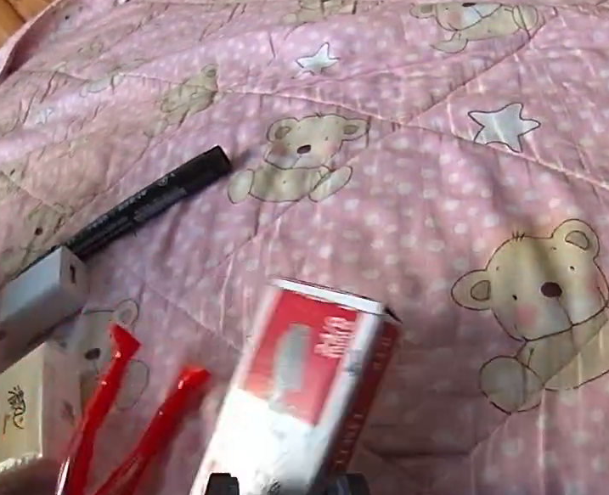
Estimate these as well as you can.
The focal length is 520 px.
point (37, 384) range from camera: 17.4cm.
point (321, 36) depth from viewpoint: 30.3cm.
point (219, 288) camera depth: 19.9cm.
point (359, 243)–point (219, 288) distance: 5.6cm.
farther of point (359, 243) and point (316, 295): Point (359, 243).
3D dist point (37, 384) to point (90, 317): 5.0cm.
